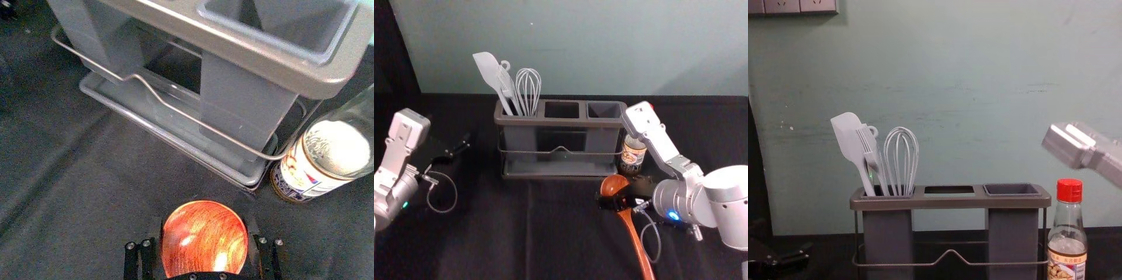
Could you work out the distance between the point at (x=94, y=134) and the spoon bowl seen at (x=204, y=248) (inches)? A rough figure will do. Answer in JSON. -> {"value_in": 7}
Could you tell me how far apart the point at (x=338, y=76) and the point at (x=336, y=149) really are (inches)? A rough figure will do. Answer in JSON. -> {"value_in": 3}
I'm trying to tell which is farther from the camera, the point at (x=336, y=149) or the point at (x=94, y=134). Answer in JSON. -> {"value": "point at (x=94, y=134)"}
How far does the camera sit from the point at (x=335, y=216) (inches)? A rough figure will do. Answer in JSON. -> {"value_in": 9}
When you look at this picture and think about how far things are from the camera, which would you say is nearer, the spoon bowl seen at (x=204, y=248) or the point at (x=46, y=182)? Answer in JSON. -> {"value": "spoon bowl seen at (x=204, y=248)"}
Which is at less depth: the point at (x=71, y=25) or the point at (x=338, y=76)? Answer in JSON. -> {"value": "point at (x=338, y=76)"}
